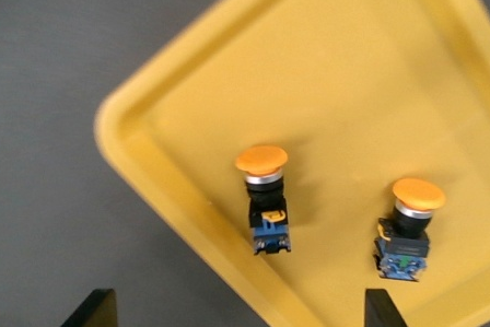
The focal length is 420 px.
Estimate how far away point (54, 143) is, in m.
0.34
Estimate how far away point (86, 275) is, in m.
0.39
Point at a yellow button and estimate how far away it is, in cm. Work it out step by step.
Pixel: (418, 194)
Opposite edges: (395, 194), (444, 194)
Size in pixels = 444 - 395 = 49 px
Physical size ≈ 3.6 cm
Distance from the camera = focal length × physical size / size in pixels = 420 × 3.6 / 49 = 30.9 cm
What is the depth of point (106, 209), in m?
0.36
